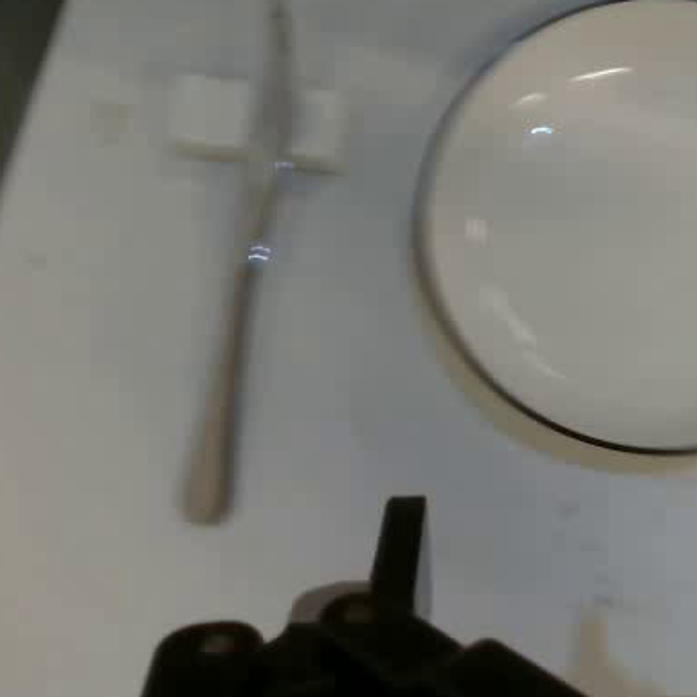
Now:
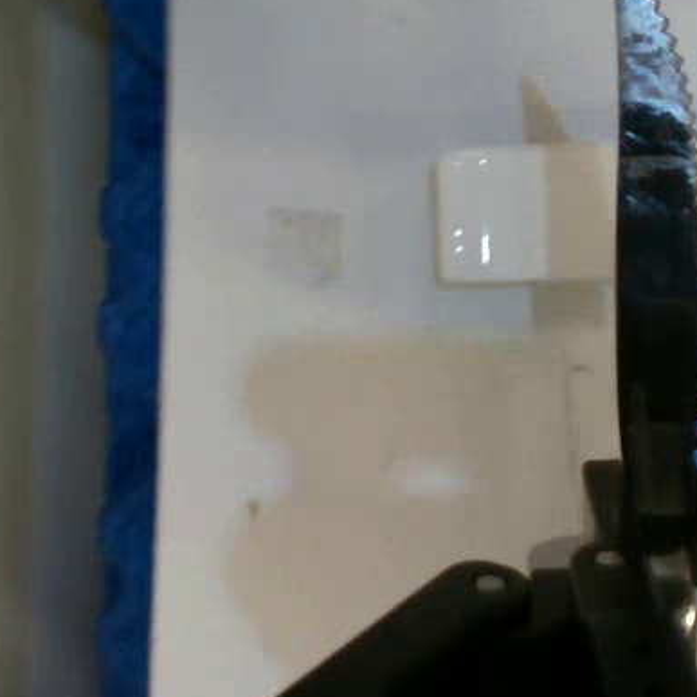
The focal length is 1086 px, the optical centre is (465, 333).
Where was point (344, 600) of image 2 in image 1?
[84, 318]
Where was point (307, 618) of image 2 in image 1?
[58, 326]
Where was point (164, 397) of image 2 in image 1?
[15, 187]
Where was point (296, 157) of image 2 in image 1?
[127, 70]
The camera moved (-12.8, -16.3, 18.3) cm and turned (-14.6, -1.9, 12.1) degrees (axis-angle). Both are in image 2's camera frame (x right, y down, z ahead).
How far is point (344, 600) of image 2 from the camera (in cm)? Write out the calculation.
In image 1: (84, 318)
Lens distortion: small
Without the rotation = (84, 318) rotated by (14.6, 1.9, -12.1) degrees = (90, 117)
Shift in y = 117 − 600 = -483 px
Pixels from centre = 117 − 333 = -216 px
Depth = (focal length × move down − pixels from centre × move ahead) / shift = (1086 × (-16.3) − (-216) × 18.3) / (-483) = (-17701.8 − (-3952.8)) / (-483) = -13749 / (-483) = 28.5 cm
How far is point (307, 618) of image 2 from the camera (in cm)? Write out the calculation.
In image 1: (58, 326)
Lens distortion: small
Without the rotation = (58, 326) rotated by (14.6, 1.9, -12.1) degrees = (67, 131)
Shift in y = 131 − 618 = -487 px
Pixels from centre = 131 − 333 = -202 px
Depth = (focal length × move down − pixels from centre × move ahead) / shift = (1086 × (-16.3) − (-202) × 18.3) / (-487) = (-17701.8 − (-3696.6)) / (-487) = -14005.2 / (-487) = 28.8 cm
